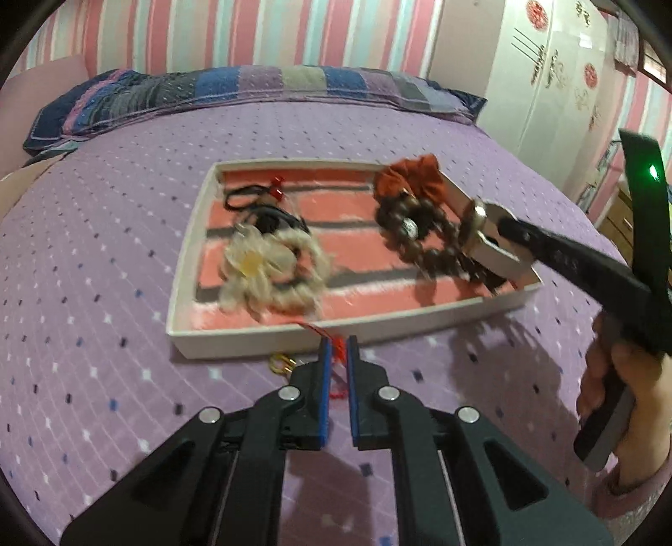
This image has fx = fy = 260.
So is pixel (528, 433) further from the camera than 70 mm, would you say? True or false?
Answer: True
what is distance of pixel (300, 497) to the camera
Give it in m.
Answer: 0.10 m
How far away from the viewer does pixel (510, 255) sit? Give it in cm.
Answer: 16 cm
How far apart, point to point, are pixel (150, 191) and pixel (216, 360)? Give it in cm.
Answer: 29 cm
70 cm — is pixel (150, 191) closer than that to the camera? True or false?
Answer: True
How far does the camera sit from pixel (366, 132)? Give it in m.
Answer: 0.54 m
